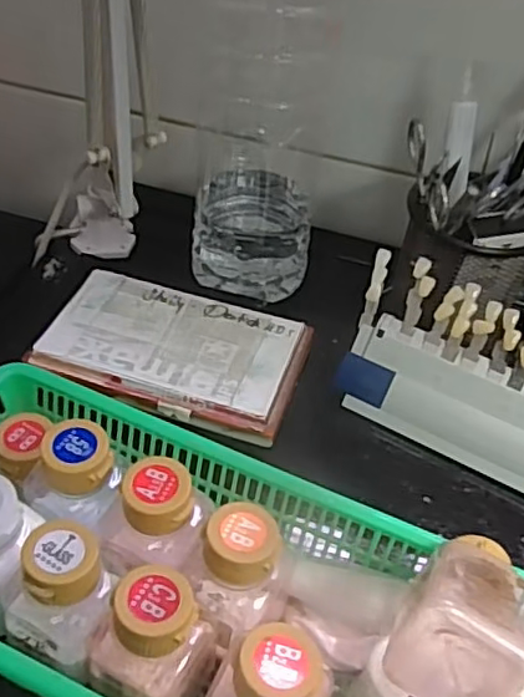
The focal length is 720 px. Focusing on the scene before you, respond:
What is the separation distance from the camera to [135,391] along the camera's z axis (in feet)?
1.334

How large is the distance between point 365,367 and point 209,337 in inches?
3.76

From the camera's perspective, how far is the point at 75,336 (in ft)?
1.399

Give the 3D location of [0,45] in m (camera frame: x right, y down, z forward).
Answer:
(-0.330, -0.379, 0.909)

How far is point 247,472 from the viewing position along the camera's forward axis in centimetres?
32.8

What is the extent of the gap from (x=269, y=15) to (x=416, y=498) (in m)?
0.284

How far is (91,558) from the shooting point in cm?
26.6

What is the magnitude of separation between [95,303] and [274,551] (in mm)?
234

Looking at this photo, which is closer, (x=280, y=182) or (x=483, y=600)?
(x=483, y=600)

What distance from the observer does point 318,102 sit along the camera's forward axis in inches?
17.81

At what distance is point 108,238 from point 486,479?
1.046 ft

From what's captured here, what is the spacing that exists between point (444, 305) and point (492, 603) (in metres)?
0.206

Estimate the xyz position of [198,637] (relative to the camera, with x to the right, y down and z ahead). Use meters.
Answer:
(-0.025, 0.112, 0.270)

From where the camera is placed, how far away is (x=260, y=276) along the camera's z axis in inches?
20.74

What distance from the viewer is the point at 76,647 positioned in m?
0.276

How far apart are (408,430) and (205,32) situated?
0.856 feet

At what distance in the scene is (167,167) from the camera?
0.630 metres

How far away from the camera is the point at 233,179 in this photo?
1.766ft

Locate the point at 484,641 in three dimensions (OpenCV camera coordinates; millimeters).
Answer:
(72, 95, 231)
